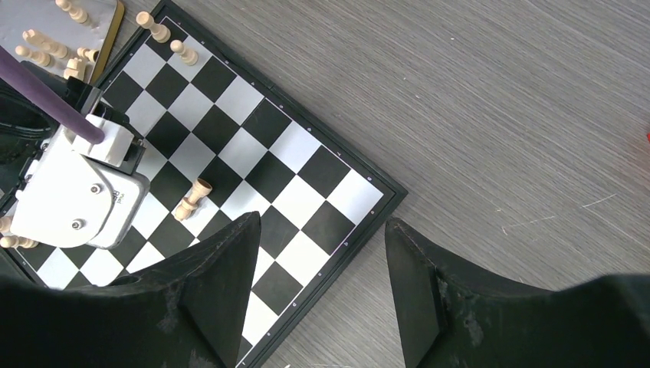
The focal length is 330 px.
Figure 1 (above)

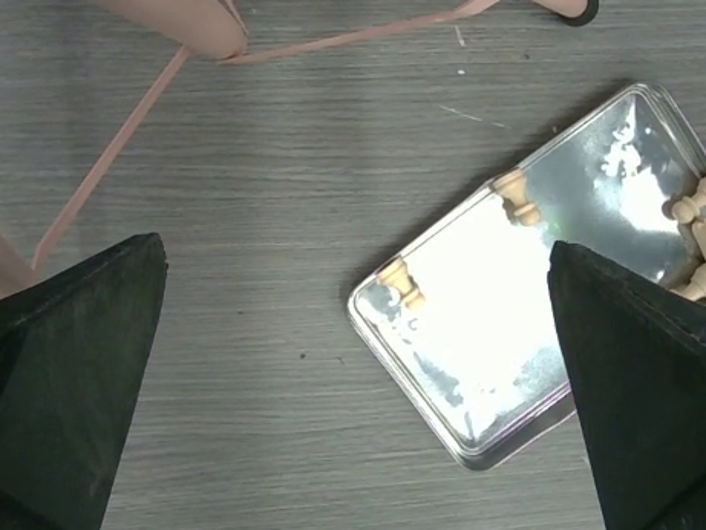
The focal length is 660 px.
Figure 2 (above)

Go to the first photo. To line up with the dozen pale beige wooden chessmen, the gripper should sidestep left.
